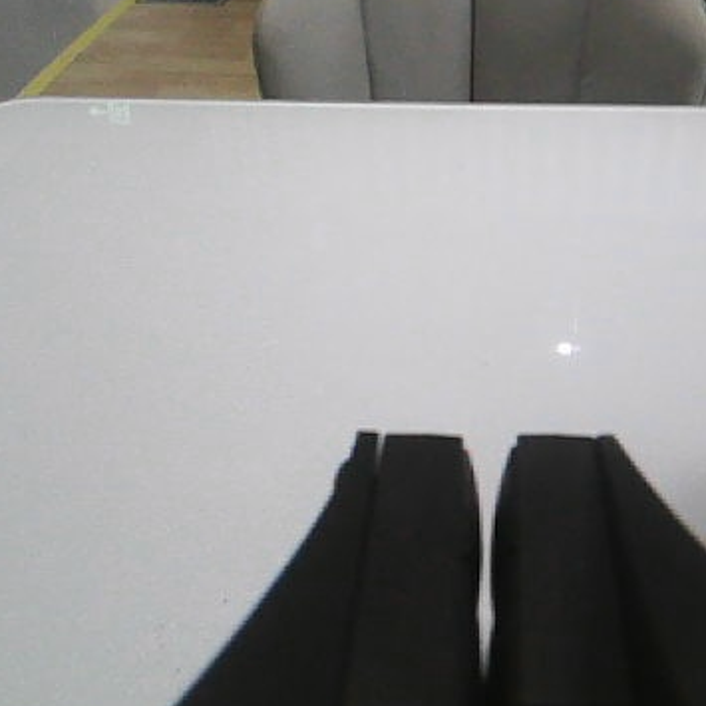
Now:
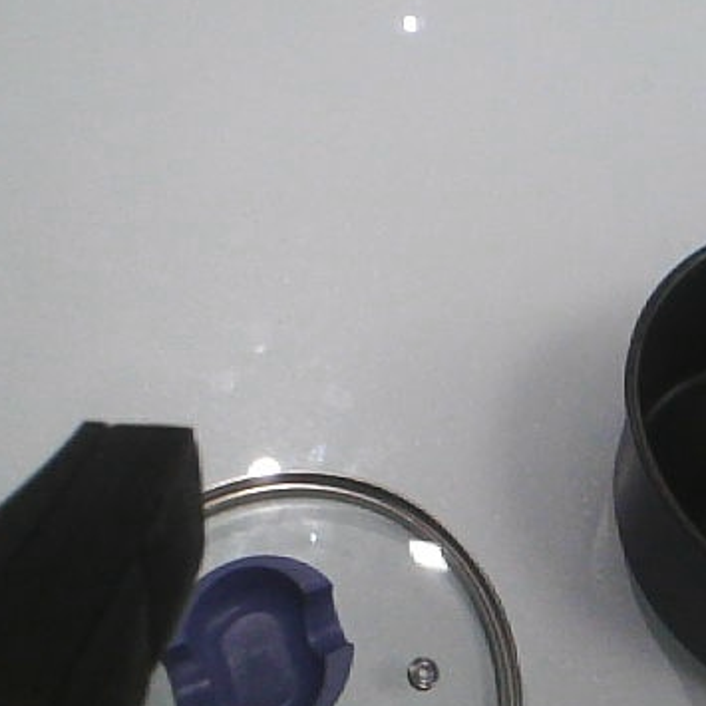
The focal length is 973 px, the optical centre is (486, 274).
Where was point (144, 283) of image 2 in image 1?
[357, 383]
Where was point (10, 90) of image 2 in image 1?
[268, 241]
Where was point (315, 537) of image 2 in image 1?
hidden
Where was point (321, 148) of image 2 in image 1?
[516, 304]
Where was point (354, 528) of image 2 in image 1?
hidden
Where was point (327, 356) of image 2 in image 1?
hidden
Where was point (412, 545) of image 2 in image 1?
hidden
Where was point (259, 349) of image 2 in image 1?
hidden
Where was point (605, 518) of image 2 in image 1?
out of view
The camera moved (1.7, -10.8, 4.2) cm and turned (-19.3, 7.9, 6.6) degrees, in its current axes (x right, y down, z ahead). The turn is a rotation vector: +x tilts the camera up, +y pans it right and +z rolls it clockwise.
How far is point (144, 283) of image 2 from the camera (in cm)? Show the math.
Same point in image 1: (357, 383)
Lens distortion: small
Without the rotation = (357, 383) rotated by (19.3, -7.9, -6.6) degrees = (207, 73)
Parallax in y = 73 - 283 = -210 px
Pixels from centre = 73 - 274 = -201 px
Depth = (focal length * move down - pixels from centre * move ahead) / parallax = (973 * (-10.8) - (-201) * 4.2) / (-210) = (-10508.4 - (-844.2)) / (-210) = -9664.2 / (-210) = 46.0 cm
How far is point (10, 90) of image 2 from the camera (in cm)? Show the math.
Same point in image 1: (268, 241)
Lens distortion: small
Without the rotation = (268, 241) rotated by (19.3, -7.9, -6.6) degrees = (77, -76)
Parallax in y = -76 - 90 = -166 px
Pixels from centre = -76 - 274 = -350 px
Depth = (focal length * move down - pixels from centre * move ahead) / parallax = (973 * (-10.8) - (-350) * 4.2) / (-166) = (-10508.4 - (-1470)) / (-166) = -9038.4 / (-166) = 54.4 cm
